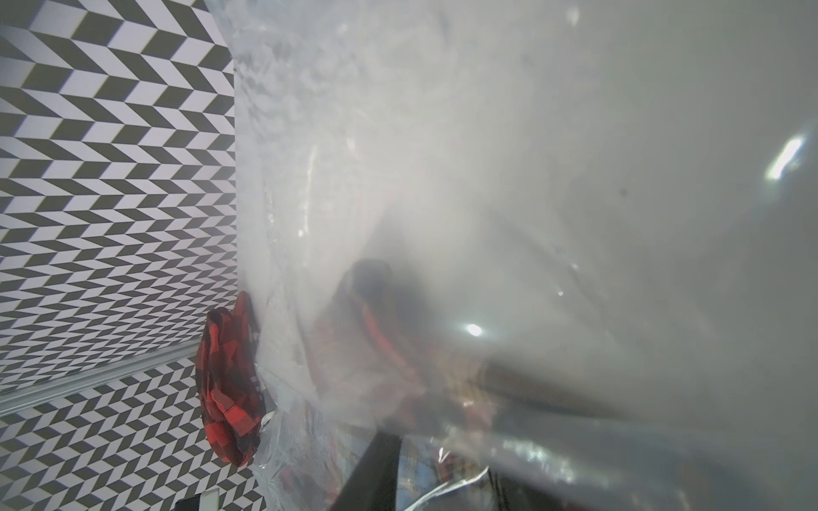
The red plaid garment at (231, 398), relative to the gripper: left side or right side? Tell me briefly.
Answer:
The red plaid garment at (231, 398)? left.
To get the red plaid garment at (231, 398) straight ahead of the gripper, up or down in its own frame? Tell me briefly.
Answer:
Shift down.
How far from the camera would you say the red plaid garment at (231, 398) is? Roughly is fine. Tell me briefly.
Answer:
The red plaid garment at (231, 398) sits about 396 mm away.
